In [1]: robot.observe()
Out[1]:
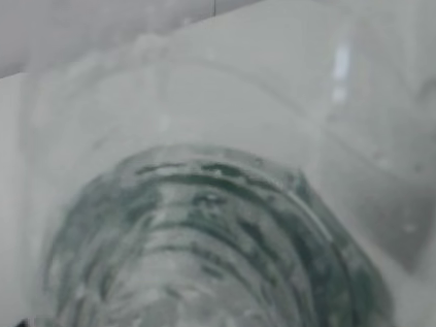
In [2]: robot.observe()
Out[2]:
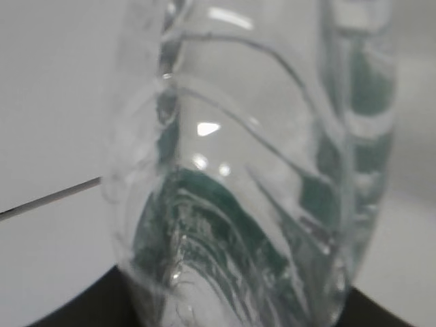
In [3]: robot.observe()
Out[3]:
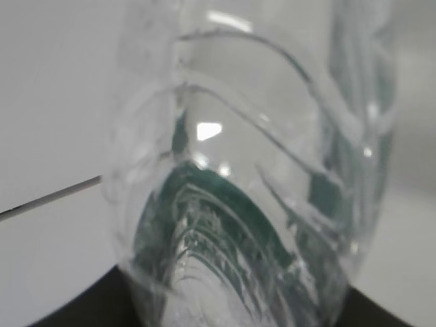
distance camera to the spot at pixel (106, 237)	0.366 m
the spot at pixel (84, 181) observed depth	0.346 m
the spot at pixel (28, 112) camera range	0.314 m
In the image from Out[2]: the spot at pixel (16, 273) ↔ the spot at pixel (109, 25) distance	0.260 m
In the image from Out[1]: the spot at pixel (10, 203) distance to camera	0.293 m
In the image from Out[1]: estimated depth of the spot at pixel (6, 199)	0.295 m
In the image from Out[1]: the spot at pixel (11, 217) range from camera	0.283 m
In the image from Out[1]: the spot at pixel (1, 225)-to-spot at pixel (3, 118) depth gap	0.090 m
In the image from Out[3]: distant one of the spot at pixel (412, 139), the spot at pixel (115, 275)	the spot at pixel (412, 139)
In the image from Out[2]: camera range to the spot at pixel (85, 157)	0.344 m
